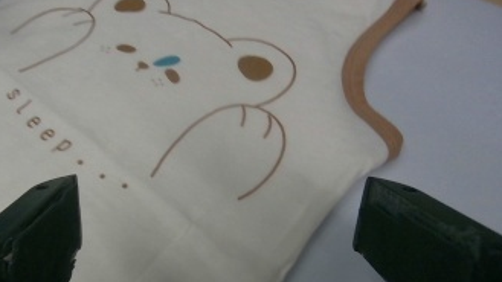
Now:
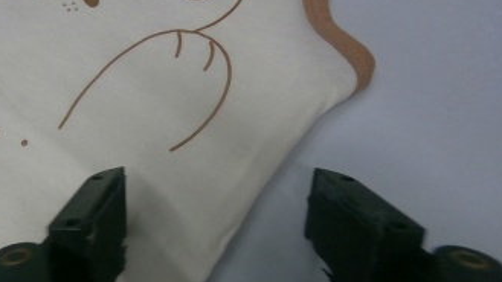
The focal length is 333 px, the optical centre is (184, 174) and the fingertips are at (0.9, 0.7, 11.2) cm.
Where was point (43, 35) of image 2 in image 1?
[137, 104]
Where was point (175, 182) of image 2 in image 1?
[242, 224]
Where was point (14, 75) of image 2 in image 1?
[116, 133]
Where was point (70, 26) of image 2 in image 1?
[158, 98]
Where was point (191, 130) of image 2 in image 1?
[254, 184]
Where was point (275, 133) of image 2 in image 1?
[322, 190]
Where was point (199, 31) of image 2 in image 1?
[259, 106]
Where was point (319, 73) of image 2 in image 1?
[357, 145]
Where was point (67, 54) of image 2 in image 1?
[156, 119]
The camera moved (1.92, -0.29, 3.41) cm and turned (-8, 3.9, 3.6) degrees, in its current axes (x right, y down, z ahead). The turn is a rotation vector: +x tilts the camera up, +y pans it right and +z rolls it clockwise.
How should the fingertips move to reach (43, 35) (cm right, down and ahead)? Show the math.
Same point in image 1: (137, 104)
Lens distortion: small
With the camera's turn undone = (137, 104) rotated by (8, -3.9, -3.6) degrees = (105, 56)
Parallax in x = 105 − 43 = 62 px
Pixels from centre = 105 − 184 = -79 px
Depth = (focal length × move right − pixels from centre × move ahead) / parallax = (333 × 1.92 − (-79) × 3.41) / 62 = (639.36 − (-269.39)) / 62 = 908.75 / 62 = 14.7 cm
Right of the camera = (x − centre x) × depth / focal length = (43 − 184) × 14.7 / 333 = -6.2 cm
Down from the camera = (y − centre y) × depth / focal length = (35 − 174) × 14.7 / 333 = -6.1 cm
From the fingertips = (right, down, depth) − fingertips = (-6.2, -6.1, 14.7) − (0.9, 0.7, 11.2) = (-7.1, -6.8, 3.5) cm
Between the fingers? no
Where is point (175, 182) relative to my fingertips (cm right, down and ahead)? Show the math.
Same point in image 1: (242, 224)
Lens distortion: small
With the camera's turn undone = (242, 224) rotated by (8, -3.9, -3.6) degrees = (220, 174)
Parallax in x = 220 − 175 = 45 px
Pixels from centre = 220 − 184 = 36 px
Depth = (focal length × move right − pixels from centre × move ahead) / parallax = (333 × 1.92 − 36 × 3.41) / 45 = (639.36 − 122.76) / 45 = 516.6 / 45 = 11.5 cm
Right of the camera = (x − centre x) × depth / focal length = (175 − 184) × 11.5 / 333 = -0.3 cm
Down from the camera = (y − centre y) × depth / focal length = (182 − 174) × 11.5 / 333 = 0.3 cm
From the fingertips = (right, down, depth) − fingertips = (-0.3, 0.3, 11.5) − (0.9, 0.7, 11.2) = (-1.2, -0.4, 0.3) cm
Between the fingers? yes
